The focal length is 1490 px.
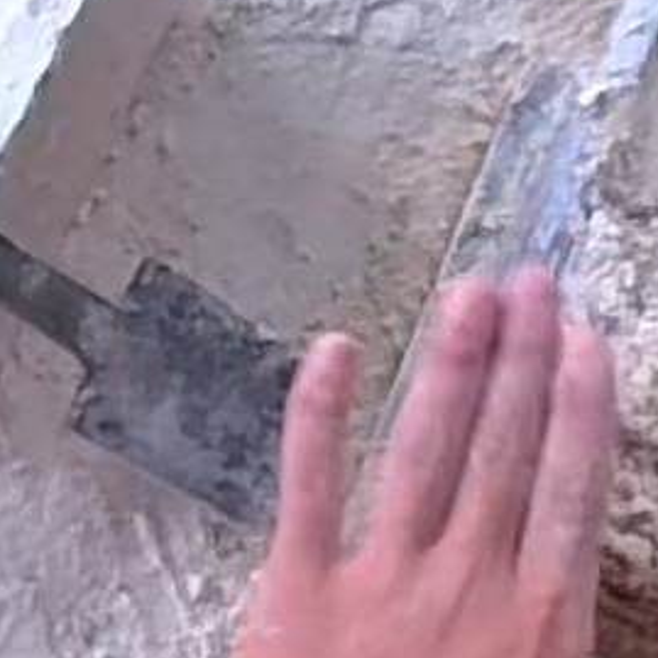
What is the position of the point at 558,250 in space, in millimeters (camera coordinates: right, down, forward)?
(64, -22, 433)

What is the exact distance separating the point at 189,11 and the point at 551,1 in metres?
0.14

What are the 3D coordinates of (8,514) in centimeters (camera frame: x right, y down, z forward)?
(-11.6, 6.7, 52.8)

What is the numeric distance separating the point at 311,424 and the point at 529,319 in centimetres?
6.4

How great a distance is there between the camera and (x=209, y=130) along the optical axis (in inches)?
22.53

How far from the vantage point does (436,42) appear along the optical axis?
592 mm

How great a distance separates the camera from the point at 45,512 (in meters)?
0.53

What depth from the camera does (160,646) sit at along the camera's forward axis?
525mm

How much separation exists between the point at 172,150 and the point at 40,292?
12.6cm

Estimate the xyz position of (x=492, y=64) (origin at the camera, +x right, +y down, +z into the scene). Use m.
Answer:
(0.062, -0.101, 0.591)

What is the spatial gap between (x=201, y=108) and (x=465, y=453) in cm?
23.1

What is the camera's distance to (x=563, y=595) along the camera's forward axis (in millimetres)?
377

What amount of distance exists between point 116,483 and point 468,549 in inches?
7.54

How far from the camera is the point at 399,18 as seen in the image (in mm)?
593

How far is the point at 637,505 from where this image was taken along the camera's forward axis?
408 mm

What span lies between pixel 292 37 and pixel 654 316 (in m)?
0.22

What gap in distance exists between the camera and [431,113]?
58.2 centimetres

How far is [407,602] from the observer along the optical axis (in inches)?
14.74
